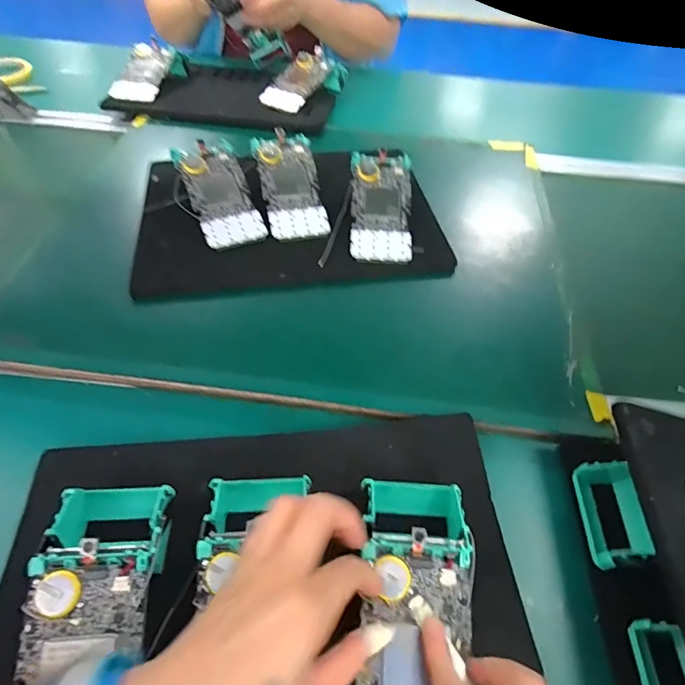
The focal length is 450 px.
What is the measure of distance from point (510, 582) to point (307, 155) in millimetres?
496

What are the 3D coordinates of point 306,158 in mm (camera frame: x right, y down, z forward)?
(-45, -227, 556)

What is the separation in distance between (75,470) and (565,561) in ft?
1.251

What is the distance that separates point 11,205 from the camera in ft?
2.558

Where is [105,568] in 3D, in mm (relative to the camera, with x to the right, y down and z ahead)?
(-143, 137, 272)

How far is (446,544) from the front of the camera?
0.285 meters

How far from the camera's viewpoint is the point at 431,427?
369 millimetres

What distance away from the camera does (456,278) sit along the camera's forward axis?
0.499 meters

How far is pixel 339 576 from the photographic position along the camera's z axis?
226mm

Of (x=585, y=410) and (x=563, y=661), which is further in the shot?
(x=585, y=410)

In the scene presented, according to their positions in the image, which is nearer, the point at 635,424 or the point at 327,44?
the point at 635,424

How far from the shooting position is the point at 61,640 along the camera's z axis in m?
0.257

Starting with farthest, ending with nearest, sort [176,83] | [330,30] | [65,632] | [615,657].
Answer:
[330,30] > [176,83] > [615,657] > [65,632]

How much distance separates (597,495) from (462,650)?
6.71 inches

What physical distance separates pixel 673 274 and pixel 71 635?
821 millimetres

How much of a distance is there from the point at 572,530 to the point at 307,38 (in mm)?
904

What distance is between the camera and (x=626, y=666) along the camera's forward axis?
287mm

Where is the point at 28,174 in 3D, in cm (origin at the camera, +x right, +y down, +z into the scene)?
(-54.6, -29.2, 78.3)

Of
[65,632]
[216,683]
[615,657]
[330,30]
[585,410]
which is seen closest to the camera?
[216,683]

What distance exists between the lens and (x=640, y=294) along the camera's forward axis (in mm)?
680

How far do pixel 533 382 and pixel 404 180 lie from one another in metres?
0.274

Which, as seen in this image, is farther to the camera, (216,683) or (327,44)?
(327,44)

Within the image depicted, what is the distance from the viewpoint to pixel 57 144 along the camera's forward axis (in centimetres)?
78.6
